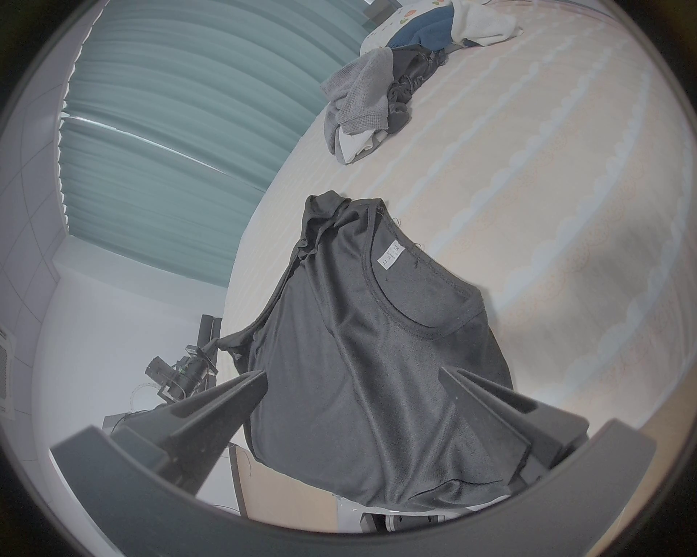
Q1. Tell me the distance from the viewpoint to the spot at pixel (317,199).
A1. 31.8 centimeters

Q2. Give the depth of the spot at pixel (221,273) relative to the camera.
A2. 221.4 centimeters

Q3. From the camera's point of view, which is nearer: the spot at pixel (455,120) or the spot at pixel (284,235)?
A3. the spot at pixel (455,120)

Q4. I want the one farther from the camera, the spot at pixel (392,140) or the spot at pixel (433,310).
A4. the spot at pixel (392,140)

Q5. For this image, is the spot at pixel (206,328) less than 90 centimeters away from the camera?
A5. no

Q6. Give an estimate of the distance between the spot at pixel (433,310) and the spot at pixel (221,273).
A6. 271.0 centimeters

